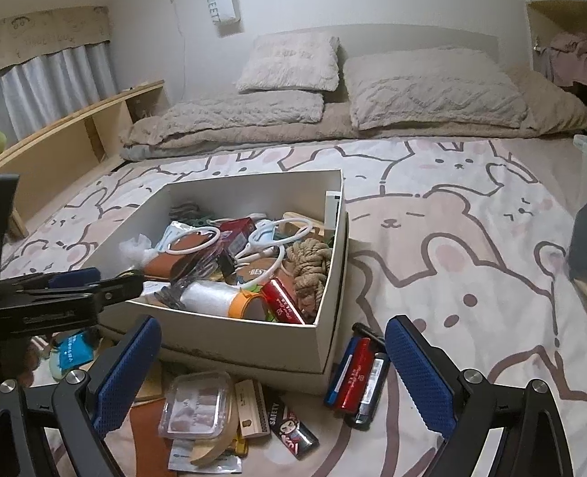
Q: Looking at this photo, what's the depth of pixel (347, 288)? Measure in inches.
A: Depth: 14.0 inches.
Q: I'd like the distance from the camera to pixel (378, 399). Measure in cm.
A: Depth: 22.7 centimeters.
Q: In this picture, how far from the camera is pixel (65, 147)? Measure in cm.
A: Around 90.8 centimeters.
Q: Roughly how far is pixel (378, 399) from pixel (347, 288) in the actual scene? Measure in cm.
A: 15.6 centimeters
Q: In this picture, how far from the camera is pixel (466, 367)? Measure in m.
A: That's 0.225 meters.
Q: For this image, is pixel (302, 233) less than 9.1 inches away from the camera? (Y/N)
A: N
